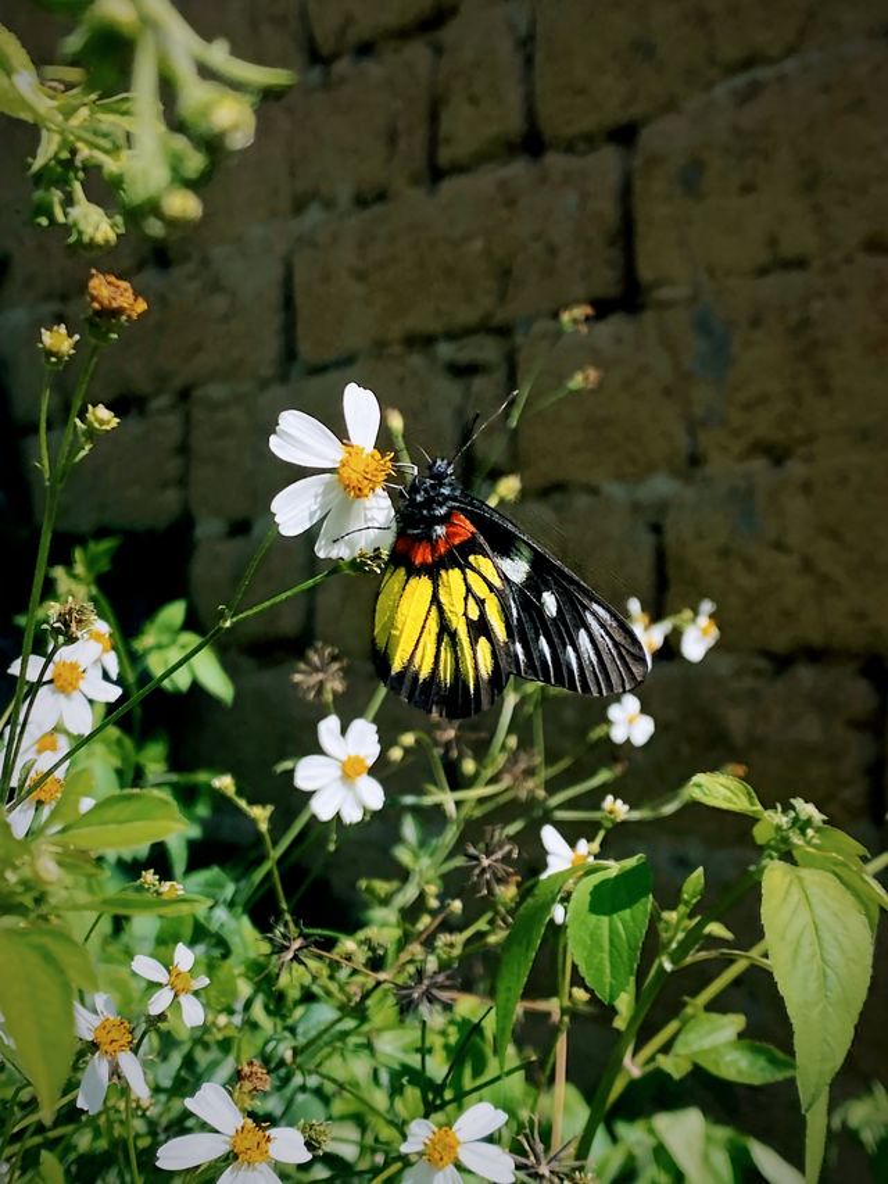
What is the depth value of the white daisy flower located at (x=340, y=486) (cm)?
The camera is 26.3 cm from the white daisy flower located at (x=340, y=486).

